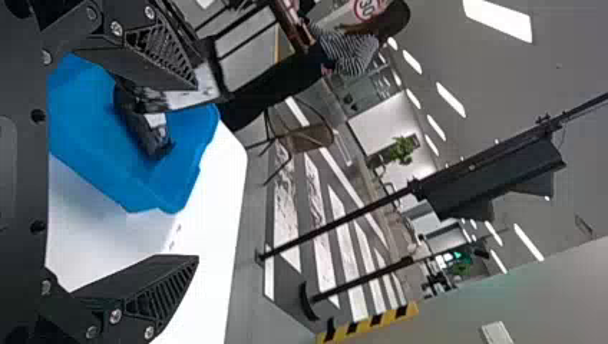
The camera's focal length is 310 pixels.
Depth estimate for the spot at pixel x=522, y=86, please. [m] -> 3.44 meters
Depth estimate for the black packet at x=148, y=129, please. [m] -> 0.49 meters
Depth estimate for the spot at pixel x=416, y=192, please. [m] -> 1.85 meters
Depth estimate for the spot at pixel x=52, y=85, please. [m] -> 0.41 meters
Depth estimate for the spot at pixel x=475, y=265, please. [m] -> 6.37 meters
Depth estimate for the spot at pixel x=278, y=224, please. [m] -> 2.69 meters
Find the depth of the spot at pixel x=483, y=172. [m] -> 1.75 meters
